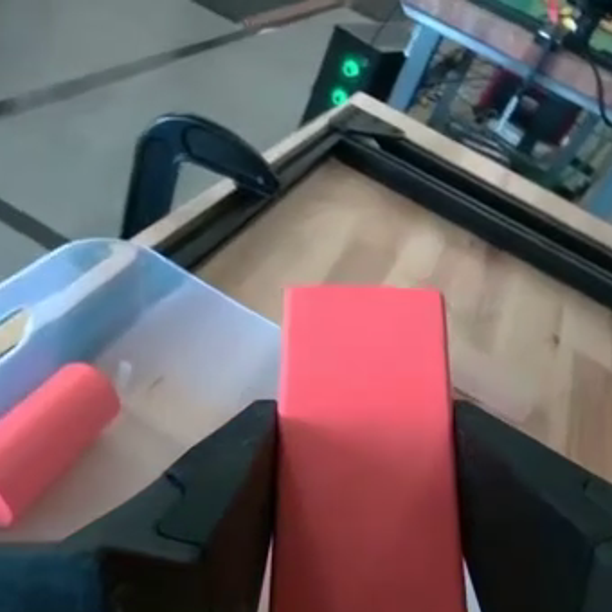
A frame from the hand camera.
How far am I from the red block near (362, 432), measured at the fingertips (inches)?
About 0.5 inches
